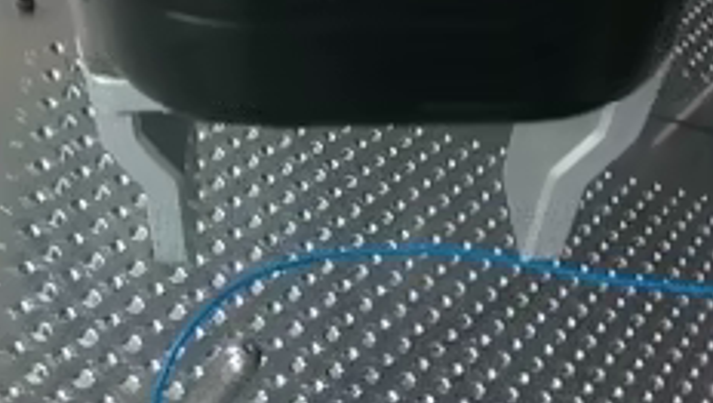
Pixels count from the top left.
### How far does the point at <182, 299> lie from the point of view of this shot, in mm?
441 mm

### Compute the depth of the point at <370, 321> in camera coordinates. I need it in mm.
482 mm

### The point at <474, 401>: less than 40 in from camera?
Yes

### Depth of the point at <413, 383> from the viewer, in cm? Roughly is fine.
47 cm

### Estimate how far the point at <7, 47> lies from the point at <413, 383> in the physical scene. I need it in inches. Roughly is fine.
11 in

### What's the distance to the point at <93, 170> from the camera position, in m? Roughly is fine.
0.46 m

